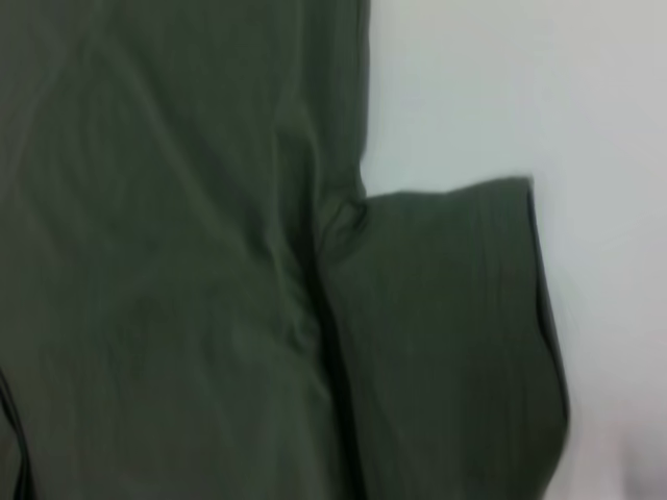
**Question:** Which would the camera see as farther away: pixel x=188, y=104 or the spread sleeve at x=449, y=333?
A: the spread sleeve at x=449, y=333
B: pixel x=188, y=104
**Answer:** B

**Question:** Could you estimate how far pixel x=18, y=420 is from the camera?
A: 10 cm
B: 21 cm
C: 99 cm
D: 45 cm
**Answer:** D

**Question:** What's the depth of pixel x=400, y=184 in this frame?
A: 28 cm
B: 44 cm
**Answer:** A

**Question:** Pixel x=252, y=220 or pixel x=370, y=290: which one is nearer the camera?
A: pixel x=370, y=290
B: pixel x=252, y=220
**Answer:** A

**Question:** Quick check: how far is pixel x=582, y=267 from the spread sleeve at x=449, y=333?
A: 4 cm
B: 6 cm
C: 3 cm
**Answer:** B

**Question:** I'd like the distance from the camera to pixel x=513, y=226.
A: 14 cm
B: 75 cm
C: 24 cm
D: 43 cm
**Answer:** C

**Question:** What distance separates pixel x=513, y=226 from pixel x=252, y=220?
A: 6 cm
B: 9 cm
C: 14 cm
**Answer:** C

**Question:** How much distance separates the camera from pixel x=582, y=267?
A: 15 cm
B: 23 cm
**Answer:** B

